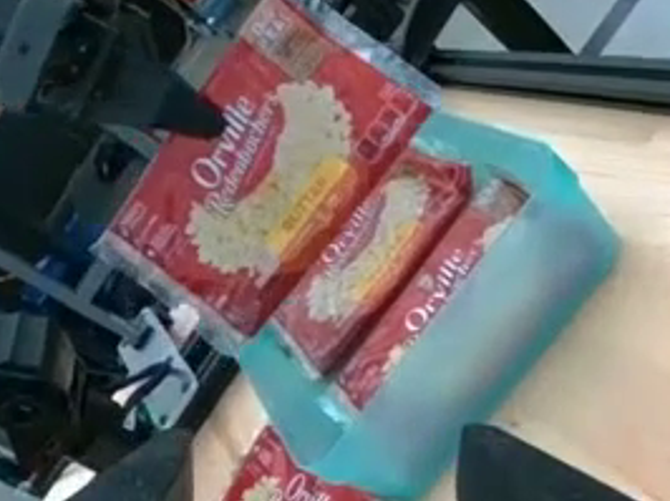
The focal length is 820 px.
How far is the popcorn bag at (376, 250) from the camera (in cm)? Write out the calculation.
Real span ≈ 15.3 cm
Endpoints: (295, 353), (447, 161)
Span in pixels = √((447 - 295)² + (353 - 161)²) = 245 px
Depth = focal length × real span / span in pixels = 820 × 15.3 / 245 = 51.2 cm
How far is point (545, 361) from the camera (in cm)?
38.4
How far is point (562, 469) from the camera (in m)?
0.089
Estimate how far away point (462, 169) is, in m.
0.486
